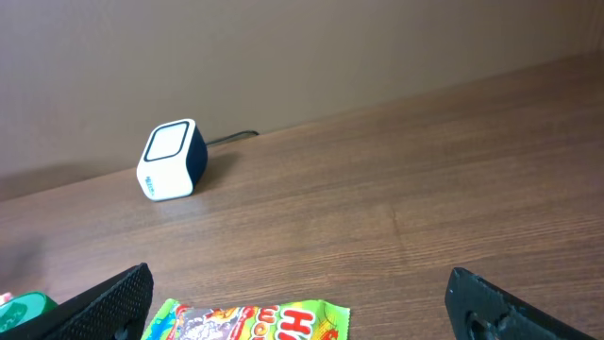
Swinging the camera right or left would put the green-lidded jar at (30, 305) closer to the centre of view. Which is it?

left

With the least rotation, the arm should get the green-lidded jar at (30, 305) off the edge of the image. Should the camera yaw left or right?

right

